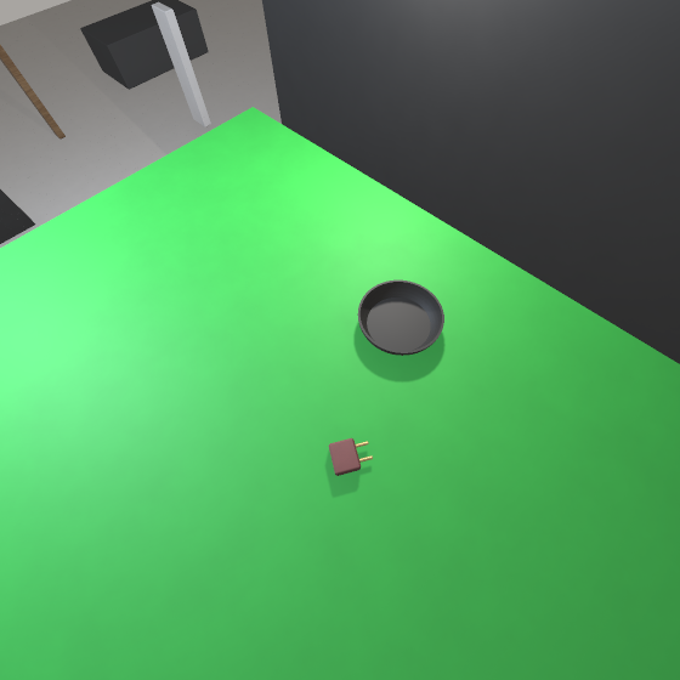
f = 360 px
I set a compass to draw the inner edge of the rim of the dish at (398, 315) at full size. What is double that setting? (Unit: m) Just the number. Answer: 0.122
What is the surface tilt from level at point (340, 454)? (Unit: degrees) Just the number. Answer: 0
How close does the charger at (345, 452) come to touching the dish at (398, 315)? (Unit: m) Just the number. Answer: 0.128
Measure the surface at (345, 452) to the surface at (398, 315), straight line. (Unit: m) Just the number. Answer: 0.231
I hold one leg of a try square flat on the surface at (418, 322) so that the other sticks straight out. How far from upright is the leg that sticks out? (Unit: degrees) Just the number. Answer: 0
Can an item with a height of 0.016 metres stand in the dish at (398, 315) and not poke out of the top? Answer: Yes.
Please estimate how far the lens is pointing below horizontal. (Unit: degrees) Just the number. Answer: 62
